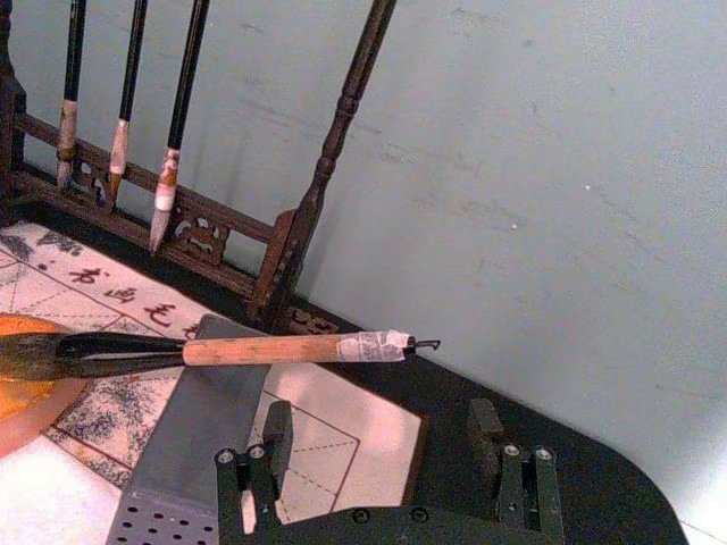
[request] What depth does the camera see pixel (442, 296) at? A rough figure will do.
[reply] 17 in
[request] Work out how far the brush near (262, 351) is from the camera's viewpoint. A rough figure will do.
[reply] 9 in
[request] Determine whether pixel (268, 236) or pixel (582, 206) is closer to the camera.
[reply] Pixel (268, 236)
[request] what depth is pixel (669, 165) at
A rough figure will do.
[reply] 13 in
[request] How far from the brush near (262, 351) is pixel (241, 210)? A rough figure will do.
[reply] 10 in
